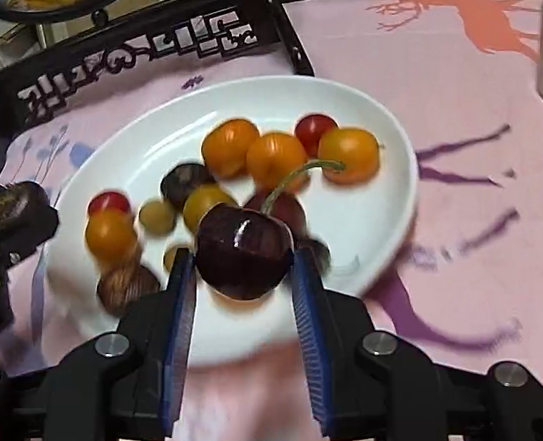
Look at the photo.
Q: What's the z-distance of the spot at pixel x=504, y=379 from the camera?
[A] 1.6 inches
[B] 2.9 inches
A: [B]
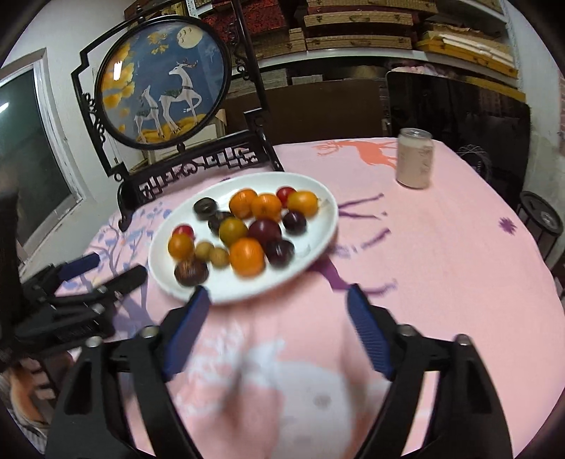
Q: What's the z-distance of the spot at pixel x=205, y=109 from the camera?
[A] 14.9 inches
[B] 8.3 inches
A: [A]
